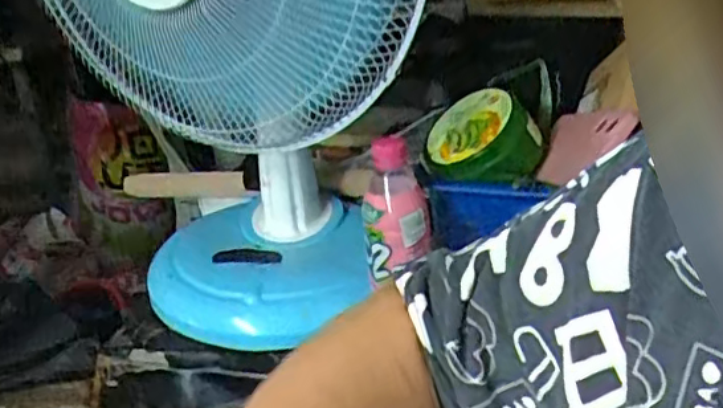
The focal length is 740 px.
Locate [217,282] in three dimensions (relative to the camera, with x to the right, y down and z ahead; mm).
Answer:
(-148, 81, 761)

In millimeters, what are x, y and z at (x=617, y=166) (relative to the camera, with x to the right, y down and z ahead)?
(97, -14, 280)

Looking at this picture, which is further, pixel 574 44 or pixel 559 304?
pixel 574 44

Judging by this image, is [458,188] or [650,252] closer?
[650,252]

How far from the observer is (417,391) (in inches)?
13.70

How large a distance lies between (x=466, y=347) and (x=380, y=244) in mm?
342

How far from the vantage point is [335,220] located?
856 millimetres

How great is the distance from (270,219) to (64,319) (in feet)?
1.158

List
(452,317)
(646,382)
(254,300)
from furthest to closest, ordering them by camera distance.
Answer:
(254,300) → (452,317) → (646,382)

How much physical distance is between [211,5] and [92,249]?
5.511ft

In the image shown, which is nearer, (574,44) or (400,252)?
(400,252)

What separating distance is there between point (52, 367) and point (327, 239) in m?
0.437

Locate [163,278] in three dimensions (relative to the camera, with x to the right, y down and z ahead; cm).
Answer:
(-20.7, 7.8, 77.5)

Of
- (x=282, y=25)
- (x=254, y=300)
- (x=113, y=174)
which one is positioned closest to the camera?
(x=282, y=25)

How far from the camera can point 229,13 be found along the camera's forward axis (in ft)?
2.043

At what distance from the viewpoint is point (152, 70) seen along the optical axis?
0.672 meters

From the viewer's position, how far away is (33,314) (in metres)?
1.016

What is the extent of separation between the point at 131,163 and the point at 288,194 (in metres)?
1.283

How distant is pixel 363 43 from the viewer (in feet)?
1.889

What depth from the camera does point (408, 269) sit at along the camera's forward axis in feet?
1.274

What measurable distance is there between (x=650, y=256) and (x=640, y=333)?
0.027 metres

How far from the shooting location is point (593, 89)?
0.744 m

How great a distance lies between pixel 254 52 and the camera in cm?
59.2
